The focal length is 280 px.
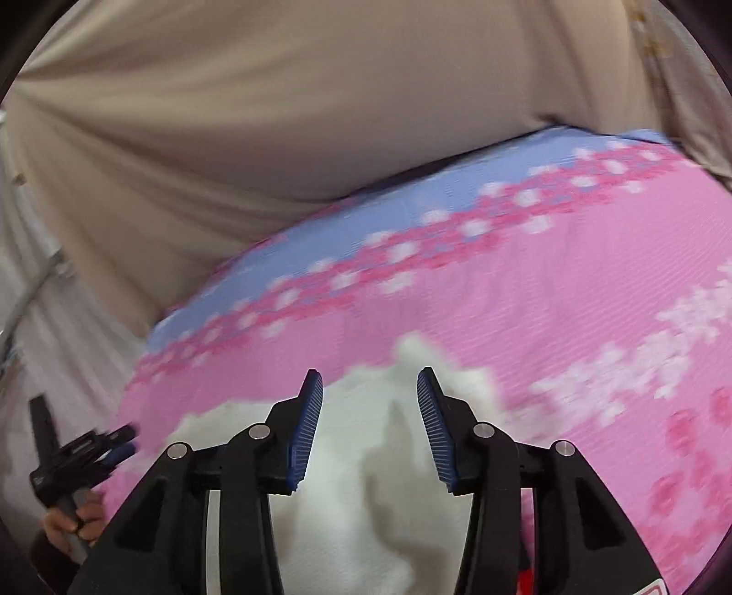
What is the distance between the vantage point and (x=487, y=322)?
25.5cm

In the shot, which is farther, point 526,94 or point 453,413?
point 526,94

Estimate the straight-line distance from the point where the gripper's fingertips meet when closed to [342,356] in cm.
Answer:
18.7

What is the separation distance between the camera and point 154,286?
715 millimetres

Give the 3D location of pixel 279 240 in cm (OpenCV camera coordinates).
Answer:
(-21.0, -14.7, 63.1)

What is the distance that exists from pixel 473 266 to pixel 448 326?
0.084 meters

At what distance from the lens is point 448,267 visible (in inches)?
12.72

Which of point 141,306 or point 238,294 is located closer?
point 238,294

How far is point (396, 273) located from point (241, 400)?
270 millimetres

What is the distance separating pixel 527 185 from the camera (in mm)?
345

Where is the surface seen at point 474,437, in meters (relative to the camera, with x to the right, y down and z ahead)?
(0.031, 0.040, 0.073)

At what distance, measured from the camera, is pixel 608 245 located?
22.4 cm

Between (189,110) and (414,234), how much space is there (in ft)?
1.515

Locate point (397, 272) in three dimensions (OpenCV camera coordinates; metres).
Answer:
(0.037, -0.039, 0.361)

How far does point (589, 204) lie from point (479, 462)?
0.368 meters

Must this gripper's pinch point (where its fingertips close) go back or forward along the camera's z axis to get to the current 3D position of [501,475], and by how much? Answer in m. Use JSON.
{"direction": "back", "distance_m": 0.072}

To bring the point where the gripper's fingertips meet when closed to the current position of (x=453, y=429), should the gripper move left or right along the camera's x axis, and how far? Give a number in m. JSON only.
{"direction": "right", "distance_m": 0.026}

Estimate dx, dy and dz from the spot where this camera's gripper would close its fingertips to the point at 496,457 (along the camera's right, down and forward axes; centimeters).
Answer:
(3.4, 0.7, -6.5)

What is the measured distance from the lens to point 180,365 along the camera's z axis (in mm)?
494

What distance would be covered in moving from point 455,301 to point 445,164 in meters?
0.324

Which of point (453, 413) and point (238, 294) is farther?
point (238, 294)

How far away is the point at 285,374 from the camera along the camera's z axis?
33.4cm

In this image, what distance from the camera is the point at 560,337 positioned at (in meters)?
0.204

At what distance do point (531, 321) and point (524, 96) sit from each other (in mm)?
402

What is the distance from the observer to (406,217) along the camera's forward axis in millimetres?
427

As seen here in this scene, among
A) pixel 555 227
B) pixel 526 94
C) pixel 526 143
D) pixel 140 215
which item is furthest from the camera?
pixel 140 215

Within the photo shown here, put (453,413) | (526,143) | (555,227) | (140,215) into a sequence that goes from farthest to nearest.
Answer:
(140,215)
(526,143)
(555,227)
(453,413)
